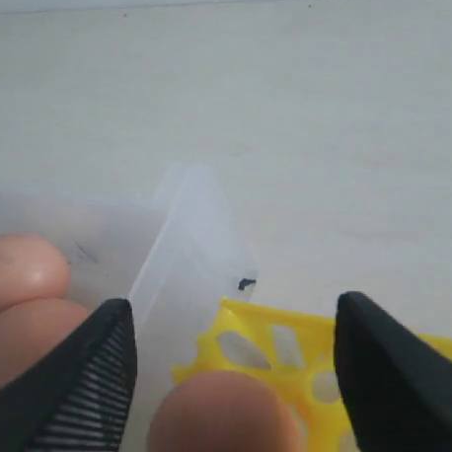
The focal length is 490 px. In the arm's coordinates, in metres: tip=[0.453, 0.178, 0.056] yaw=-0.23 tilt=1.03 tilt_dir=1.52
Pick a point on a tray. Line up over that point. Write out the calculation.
Tray: at (254, 339)
Where the gripper would land: (287, 416)
Offset right in the image ~ -0.009 m
Offset up in the image ~ 0.025 m
Image right, in the arm's axes = (cos(yaw), sin(yaw)) = (cos(-0.23), sin(-0.23)) = (0.974, -0.228)
Image up, in the arm's axes = (-sin(yaw), cos(yaw)) = (0.228, 0.974)
Move = offset right * image right + offset up * image up = -0.009 * (0.974, -0.228) + 0.025 * (0.228, 0.974) = (-0.003, 0.026) m
New position = tip + move = (0.453, 0.178) + (-0.003, 0.026) = (0.450, 0.204) m
Length of the move = sqrt((-0.003)**2 + 0.026**2) = 0.026 m
Lined up before moving (within 0.02 m)? 0.026 >= 0.02, so no
